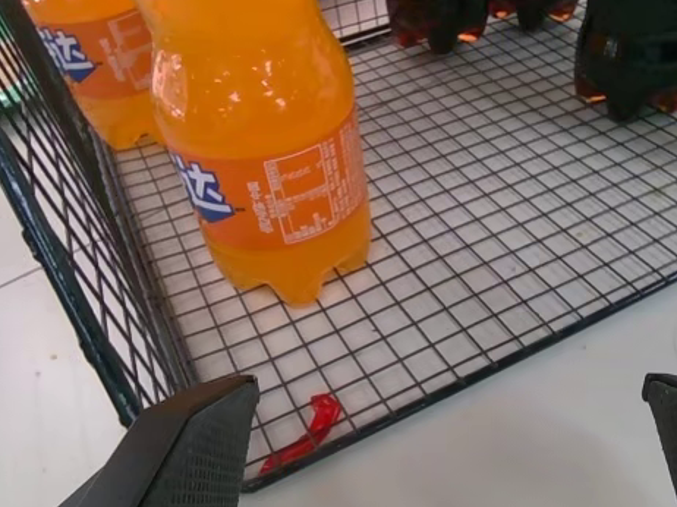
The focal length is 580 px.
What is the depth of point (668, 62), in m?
0.250
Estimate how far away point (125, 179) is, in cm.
28.2
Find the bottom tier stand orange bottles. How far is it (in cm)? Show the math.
Location: (260, 147)
Edge pixels: (172, 154), (356, 114)
Span in the image = √((356 − 172)² + (154 − 114)²) = 188 px
Physical span ≈ 5.8 cm
Distance from the camera = focal length × physical span / span in the image = 580 × 5.8 / 188 = 17.9 cm
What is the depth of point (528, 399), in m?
0.182
